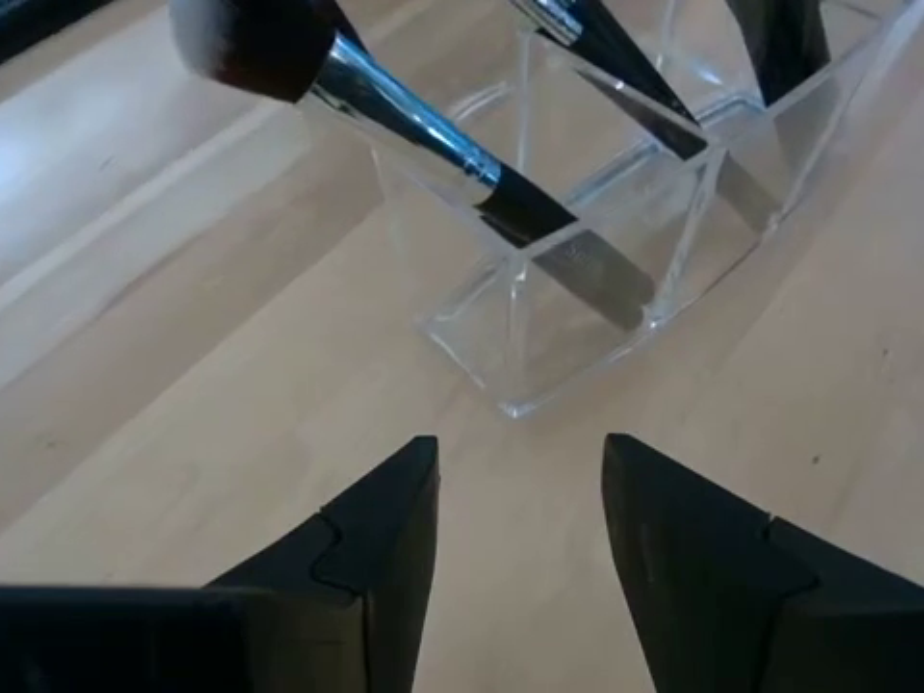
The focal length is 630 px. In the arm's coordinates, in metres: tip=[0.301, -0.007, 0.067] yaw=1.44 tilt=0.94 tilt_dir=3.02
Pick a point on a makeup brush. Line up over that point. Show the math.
Makeup brush: at (260, 45)
Going straight down, the gripper lands at: (484, 575)
Gap right in the picture ≈ -0.040 m
Gap up in the picture ≈ 0.052 m
Picture right, in the arm's axes = (cos(yaw), sin(yaw)) = (cos(1.44), sin(1.44)) = (0.130, 0.991)
Picture up, in the arm's axes = (-sin(yaw), cos(yaw)) = (-0.991, 0.130)
Move = gap right · picture right + gap up · picture up = -0.040 · (0.130, 0.991) + 0.052 · (-0.991, 0.130) = (-0.057, -0.033) m
New position = tip + move = (0.301, -0.007) + (-0.057, -0.033) = (0.244, -0.040) m
Length of the move = √((-0.057)² + (-0.033)²) = 0.066 m
Lined up already (within 0.02 m)? 0.066 ≥ 0.02, so no
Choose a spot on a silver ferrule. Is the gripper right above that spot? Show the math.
Silver ferrule: at (355, 87)
Going straight down, the gripper lands at: (484, 575)
Gap right in the picture ≈ -0.027 m
Gap up in the picture ≈ 0.061 m
Picture right, in the arm's axes = (cos(yaw), sin(yaw)) = (cos(1.44), sin(1.44)) = (0.130, 0.991)
Picture up, in the arm's axes = (-sin(yaw), cos(yaw)) = (-0.991, 0.130)
Move = gap right · picture right + gap up · picture up = -0.027 · (0.130, 0.991) + 0.061 · (-0.991, 0.130) = (-0.064, -0.019) m
New position = tip + move = (0.301, -0.007) + (-0.064, -0.019) = (0.237, -0.026) m
Length of the move = √((-0.064)² + (-0.019)²) = 0.067 m
Lined up (within 0.02 m)? 0.067 ≥ 0.02, so no
